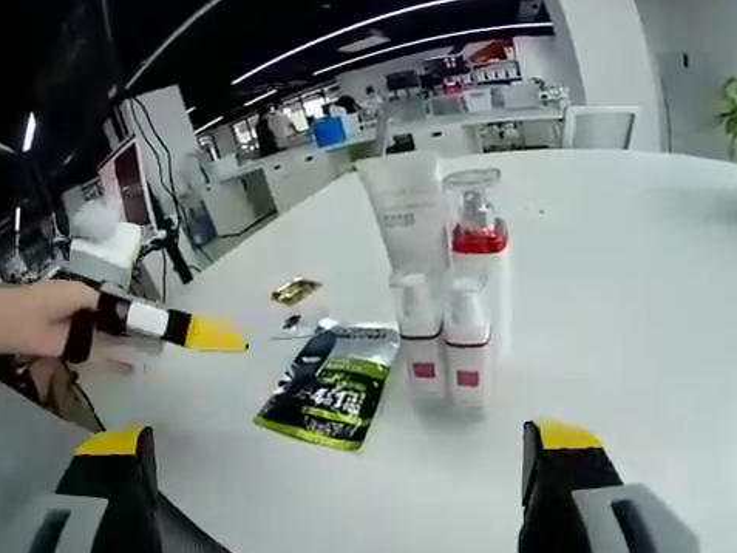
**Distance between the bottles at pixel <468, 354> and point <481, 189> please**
10.5 cm

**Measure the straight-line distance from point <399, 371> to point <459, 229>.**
14.9 cm

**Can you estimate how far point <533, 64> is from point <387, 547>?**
580.8 cm

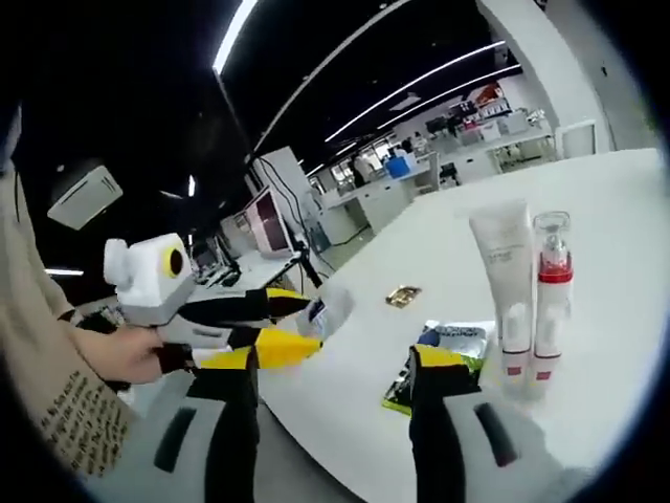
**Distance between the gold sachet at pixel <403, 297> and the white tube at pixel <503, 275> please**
29.1 cm

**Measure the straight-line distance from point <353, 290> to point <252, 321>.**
40.5 cm

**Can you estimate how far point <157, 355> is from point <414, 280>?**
48.9 cm

